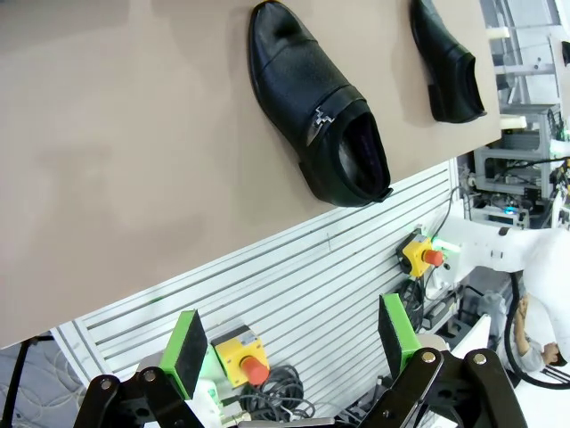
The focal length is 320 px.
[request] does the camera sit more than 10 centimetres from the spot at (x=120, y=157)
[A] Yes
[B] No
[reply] A
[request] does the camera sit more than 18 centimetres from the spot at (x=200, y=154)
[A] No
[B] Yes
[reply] B
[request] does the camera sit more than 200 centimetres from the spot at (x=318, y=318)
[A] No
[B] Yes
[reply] A
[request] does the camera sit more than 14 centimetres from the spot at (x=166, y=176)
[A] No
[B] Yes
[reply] B
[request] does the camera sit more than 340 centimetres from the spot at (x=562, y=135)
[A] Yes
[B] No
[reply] B
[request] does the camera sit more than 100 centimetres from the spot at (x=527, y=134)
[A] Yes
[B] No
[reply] A
